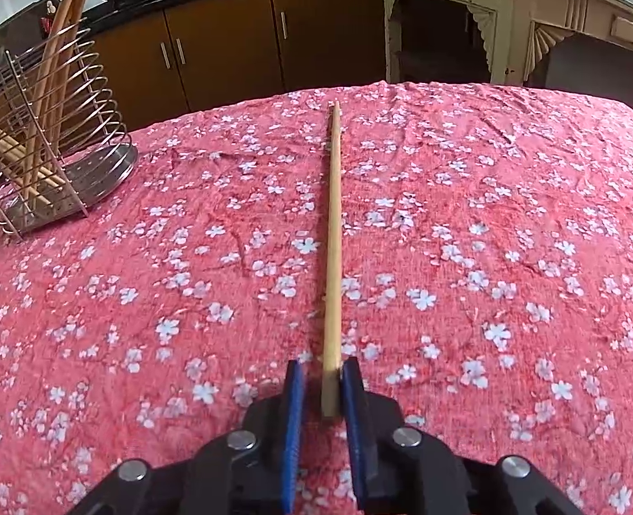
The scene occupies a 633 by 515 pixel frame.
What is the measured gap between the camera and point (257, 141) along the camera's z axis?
0.253 meters

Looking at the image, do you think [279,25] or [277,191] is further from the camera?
[279,25]

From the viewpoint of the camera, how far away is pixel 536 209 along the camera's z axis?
0.599 ft

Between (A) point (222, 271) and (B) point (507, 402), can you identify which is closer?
(B) point (507, 402)

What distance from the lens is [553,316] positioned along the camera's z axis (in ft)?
0.431

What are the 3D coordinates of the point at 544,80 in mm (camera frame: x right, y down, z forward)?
(1013, -825, 1223)

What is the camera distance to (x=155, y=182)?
0.762 ft

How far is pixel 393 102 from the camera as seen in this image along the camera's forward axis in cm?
28.7

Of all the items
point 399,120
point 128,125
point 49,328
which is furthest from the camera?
point 128,125

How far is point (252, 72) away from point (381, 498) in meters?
1.353

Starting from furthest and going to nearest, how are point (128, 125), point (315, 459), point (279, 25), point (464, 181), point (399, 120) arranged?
point (128, 125)
point (279, 25)
point (399, 120)
point (464, 181)
point (315, 459)

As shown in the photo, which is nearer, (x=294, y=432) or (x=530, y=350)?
(x=294, y=432)

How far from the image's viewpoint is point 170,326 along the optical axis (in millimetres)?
146

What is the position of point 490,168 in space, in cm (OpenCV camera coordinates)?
(11.5, -6.1, 21.3)

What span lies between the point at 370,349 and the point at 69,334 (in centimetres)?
14.8

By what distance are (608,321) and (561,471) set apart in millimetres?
79

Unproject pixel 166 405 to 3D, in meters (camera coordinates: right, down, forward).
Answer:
(-0.059, 0.056, 0.120)

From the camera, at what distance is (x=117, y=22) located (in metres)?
0.890

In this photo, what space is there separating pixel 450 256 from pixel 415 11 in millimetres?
1241

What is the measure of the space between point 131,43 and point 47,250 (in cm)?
117.1

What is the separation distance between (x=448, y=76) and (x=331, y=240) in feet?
3.045

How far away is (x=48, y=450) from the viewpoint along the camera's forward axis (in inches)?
4.11

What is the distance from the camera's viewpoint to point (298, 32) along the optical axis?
1090 millimetres
